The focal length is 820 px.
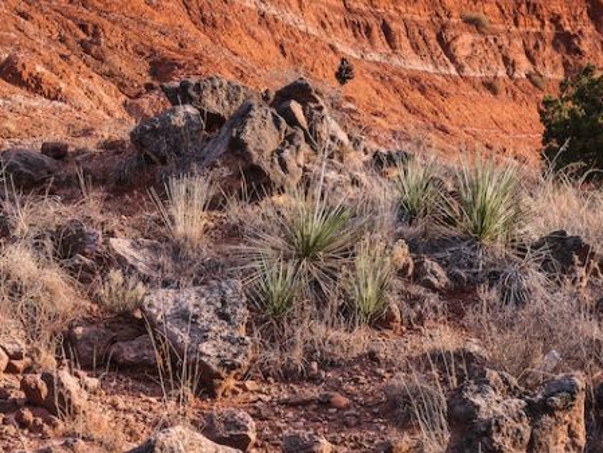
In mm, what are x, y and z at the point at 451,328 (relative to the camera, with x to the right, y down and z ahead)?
(883, 601, 4890)

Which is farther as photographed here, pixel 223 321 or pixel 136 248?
pixel 136 248

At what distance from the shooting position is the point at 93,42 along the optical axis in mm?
19848

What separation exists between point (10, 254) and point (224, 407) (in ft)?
5.76

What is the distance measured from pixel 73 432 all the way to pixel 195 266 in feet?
6.30

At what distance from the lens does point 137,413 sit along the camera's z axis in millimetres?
3752

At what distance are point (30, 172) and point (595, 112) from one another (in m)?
9.11

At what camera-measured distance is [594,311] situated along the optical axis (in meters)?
4.86

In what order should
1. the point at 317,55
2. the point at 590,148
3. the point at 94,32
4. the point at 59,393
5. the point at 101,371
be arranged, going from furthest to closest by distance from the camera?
the point at 317,55
the point at 94,32
the point at 590,148
the point at 101,371
the point at 59,393

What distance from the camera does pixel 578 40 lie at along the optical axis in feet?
129

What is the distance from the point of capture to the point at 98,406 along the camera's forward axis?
373 centimetres

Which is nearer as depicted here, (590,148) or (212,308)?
(212,308)

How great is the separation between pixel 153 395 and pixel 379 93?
82.4 ft

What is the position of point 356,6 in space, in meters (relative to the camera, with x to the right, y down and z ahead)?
(2.17, -8.72, 32.73)

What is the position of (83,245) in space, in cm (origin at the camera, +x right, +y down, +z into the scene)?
(-140, 12, 525)

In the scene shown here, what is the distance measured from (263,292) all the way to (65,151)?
3.65 meters

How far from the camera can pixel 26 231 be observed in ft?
17.3

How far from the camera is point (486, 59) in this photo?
35.8 meters

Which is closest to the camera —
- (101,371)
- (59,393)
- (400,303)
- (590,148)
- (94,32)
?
(59,393)

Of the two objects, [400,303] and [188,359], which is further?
[400,303]

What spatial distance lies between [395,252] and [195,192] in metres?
1.47

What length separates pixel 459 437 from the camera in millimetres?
3038

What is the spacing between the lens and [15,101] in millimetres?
13327
